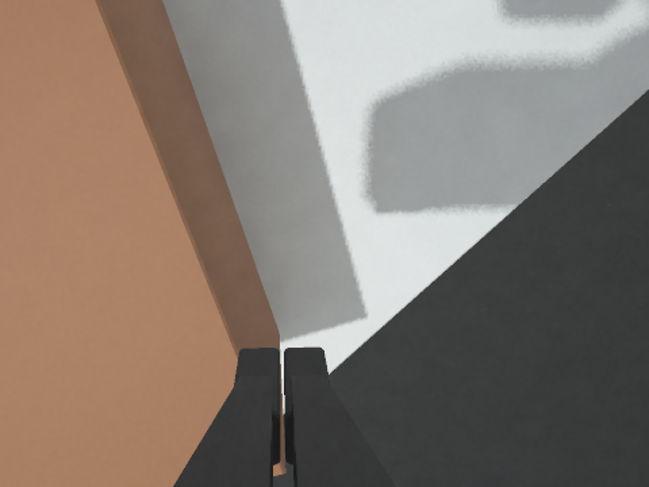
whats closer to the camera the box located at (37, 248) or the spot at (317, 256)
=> The box located at (37, 248) is nearer.
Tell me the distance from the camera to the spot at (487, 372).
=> Close to 42.3 inches.
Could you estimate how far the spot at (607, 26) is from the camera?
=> Estimated at 8.3 inches.
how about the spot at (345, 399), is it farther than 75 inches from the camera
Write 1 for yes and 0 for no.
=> 0
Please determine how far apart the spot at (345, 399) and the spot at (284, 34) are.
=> Best guess: 38.8 inches.
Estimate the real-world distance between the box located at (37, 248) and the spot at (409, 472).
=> That's roughly 48.6 inches.
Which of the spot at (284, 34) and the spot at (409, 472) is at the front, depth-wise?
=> I'd say the spot at (284, 34).
